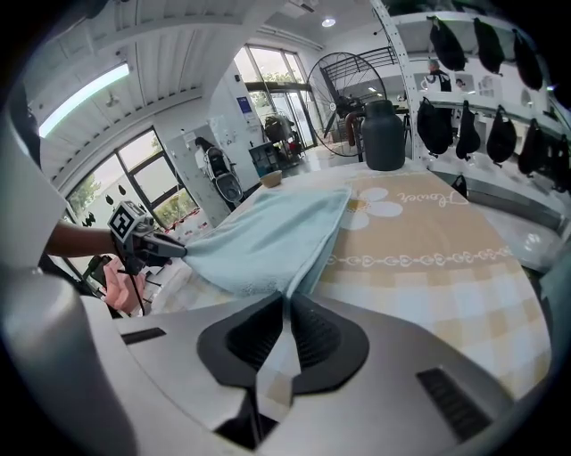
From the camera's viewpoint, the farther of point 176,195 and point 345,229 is point 176,195.
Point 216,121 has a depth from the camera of 7 ft.
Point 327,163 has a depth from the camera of 8 ft.
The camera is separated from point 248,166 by 9 ft.
